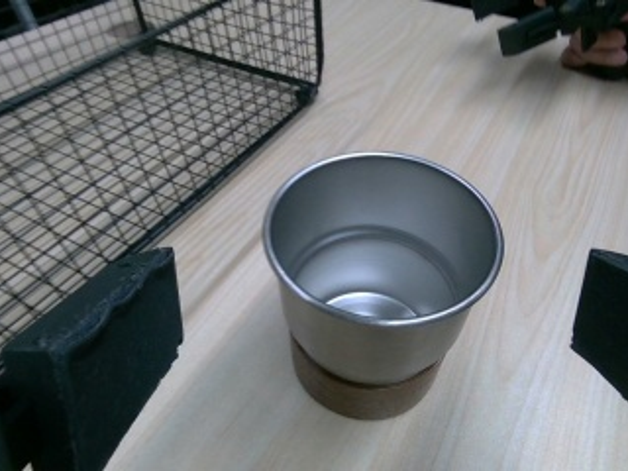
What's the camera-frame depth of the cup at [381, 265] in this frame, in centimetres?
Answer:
20.5 cm
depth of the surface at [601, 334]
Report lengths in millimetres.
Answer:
82 mm
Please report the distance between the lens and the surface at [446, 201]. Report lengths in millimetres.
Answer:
166 mm
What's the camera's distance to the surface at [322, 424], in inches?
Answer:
7.0 in
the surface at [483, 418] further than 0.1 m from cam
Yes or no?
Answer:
yes
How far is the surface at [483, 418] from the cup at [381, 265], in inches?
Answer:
3.1 in
